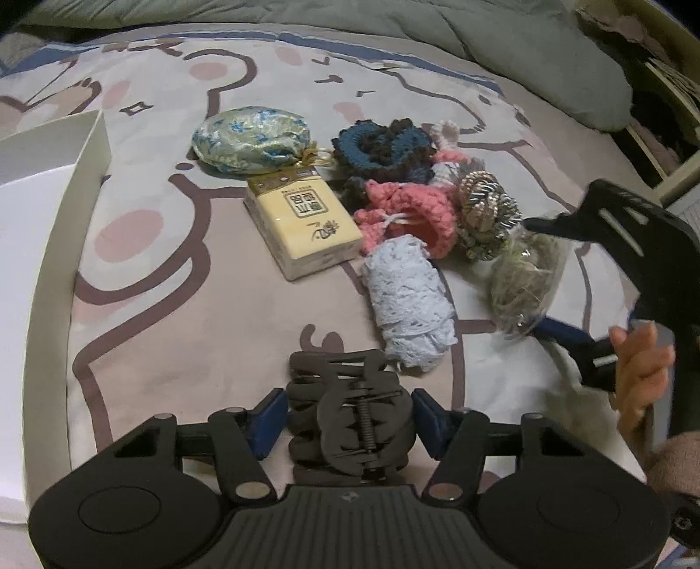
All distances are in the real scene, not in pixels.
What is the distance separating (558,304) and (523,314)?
0.289ft

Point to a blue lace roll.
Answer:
(409, 301)

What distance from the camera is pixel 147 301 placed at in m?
0.164

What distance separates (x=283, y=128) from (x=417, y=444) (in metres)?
0.237

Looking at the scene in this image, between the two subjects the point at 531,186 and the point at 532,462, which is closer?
the point at 532,462

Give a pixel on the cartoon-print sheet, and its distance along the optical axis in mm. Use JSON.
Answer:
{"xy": [174, 306], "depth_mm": 168}

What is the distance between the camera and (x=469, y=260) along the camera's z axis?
0.252 m

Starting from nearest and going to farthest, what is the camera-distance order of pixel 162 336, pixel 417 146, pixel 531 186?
pixel 162 336 → pixel 417 146 → pixel 531 186

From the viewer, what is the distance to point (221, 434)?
0.279 feet

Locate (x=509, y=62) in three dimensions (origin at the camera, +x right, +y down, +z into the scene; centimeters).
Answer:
(36.4, -58.6, 50.3)

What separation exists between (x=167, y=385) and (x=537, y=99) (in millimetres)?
881

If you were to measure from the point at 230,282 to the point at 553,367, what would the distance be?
0.256 meters

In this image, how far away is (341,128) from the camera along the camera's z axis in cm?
27.2

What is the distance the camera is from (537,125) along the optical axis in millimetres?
467

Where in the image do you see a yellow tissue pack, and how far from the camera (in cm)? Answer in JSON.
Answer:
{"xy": [303, 225], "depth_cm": 18.8}

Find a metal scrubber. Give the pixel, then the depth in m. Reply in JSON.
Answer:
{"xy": [483, 215], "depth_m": 0.188}

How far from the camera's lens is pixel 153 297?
0.166 meters

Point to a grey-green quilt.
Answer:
(502,39)

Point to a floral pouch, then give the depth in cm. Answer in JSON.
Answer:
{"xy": [249, 142], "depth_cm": 20.0}

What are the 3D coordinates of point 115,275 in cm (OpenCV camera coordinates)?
(-14.4, -2.7, 16.2)

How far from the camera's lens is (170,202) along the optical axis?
0.632 feet

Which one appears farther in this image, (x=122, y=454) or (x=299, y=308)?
(x=299, y=308)

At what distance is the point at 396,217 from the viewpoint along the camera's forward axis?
0.701 ft
